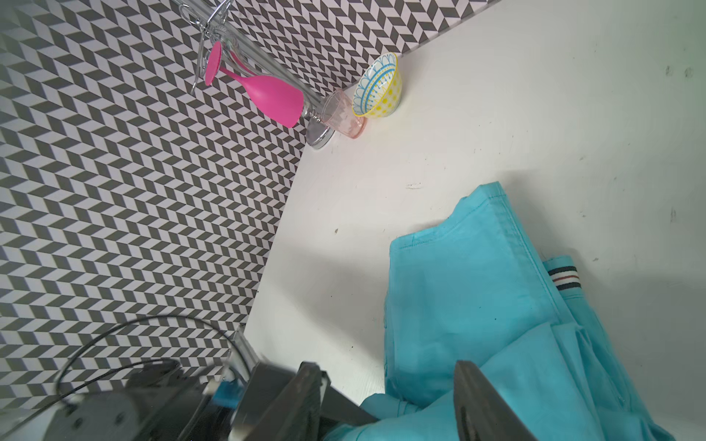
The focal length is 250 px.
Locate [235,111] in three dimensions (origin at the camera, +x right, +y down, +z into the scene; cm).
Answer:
(-34.6, -29.0, 66.0)

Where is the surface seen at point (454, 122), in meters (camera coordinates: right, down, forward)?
(0.132, -0.144, 0.363)

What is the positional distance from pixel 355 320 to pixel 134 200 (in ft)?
1.86

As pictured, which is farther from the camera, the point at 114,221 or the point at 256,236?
the point at 256,236

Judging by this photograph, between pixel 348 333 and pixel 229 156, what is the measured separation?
54.9 cm

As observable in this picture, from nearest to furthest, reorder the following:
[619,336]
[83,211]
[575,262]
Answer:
1. [619,336]
2. [575,262]
3. [83,211]

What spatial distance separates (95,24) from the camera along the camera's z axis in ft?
1.61

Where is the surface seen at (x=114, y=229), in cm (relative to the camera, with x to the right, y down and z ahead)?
(-55.0, 0.4, 54.1)

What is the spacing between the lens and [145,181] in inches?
22.09

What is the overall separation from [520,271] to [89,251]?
2.566 ft

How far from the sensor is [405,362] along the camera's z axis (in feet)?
0.87

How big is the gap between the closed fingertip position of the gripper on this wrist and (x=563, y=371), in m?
0.13

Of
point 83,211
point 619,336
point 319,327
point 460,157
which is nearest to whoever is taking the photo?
point 619,336

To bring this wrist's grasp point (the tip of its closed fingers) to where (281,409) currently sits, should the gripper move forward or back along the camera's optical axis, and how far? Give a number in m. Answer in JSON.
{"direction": "back", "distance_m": 0.028}

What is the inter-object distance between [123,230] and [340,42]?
24.57 inches

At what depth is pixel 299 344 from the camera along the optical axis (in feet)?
1.55

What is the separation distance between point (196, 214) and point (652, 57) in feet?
2.67

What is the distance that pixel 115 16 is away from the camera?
19.94 inches

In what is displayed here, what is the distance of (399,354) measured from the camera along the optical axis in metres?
0.27

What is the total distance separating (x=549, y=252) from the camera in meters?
0.23

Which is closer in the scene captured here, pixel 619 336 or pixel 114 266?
pixel 619 336

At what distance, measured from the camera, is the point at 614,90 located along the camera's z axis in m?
0.24

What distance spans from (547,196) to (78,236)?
819 millimetres

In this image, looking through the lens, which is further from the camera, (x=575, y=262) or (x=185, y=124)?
(x=185, y=124)

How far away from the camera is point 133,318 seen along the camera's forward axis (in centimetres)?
58.4

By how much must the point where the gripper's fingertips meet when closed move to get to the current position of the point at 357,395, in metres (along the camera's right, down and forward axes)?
(-0.015, 0.166, 0.249)

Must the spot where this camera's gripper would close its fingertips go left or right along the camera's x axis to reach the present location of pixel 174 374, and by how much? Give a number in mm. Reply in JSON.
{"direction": "left", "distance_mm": 157}
